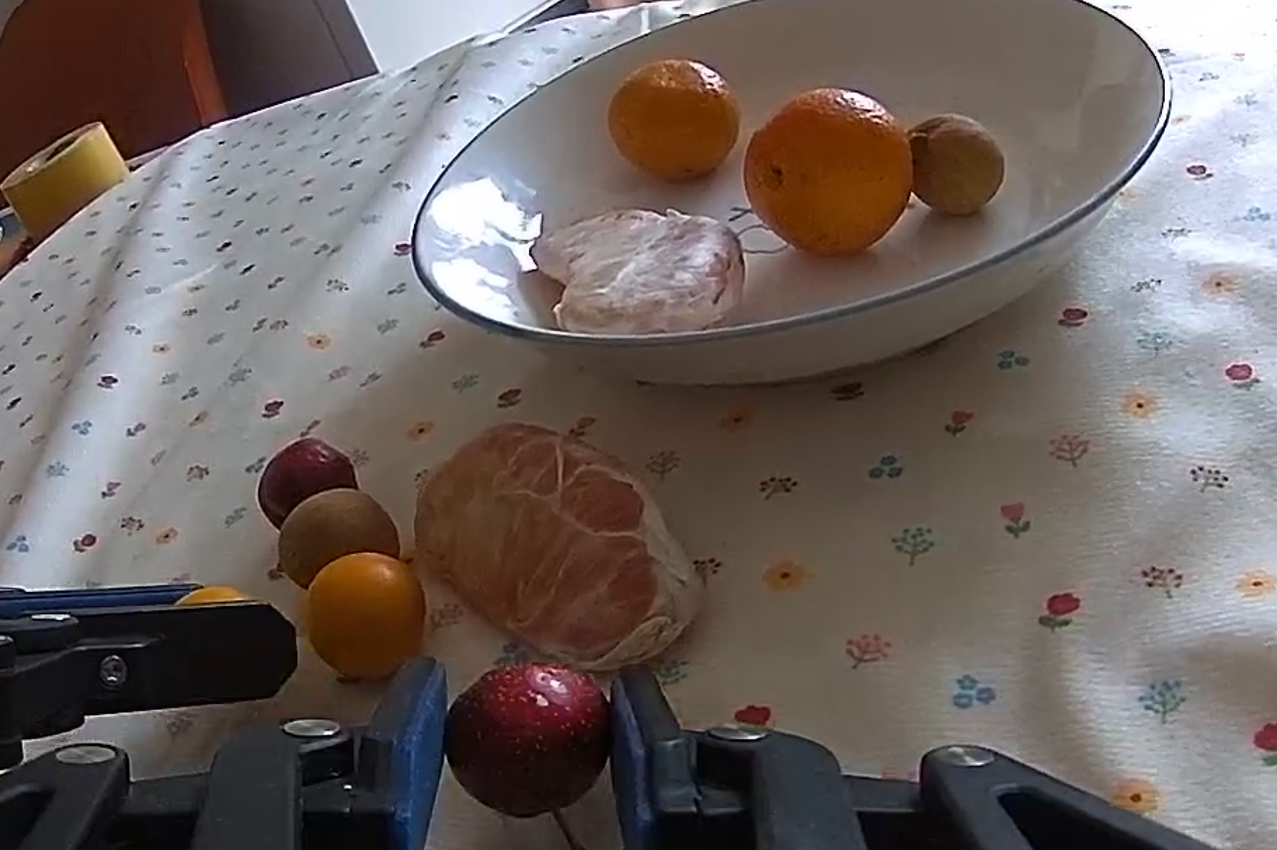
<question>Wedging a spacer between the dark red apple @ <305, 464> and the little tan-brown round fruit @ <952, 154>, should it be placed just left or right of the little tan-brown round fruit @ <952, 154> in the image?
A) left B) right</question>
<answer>A)</answer>
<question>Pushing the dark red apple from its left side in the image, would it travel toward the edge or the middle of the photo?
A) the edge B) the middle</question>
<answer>B)</answer>
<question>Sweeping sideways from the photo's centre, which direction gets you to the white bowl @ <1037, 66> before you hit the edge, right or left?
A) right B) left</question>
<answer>A)</answer>
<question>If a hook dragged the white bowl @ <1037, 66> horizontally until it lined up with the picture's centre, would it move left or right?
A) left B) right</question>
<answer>A)</answer>
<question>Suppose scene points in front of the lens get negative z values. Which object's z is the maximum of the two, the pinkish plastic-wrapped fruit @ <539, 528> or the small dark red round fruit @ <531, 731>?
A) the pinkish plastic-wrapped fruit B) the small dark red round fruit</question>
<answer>B)</answer>
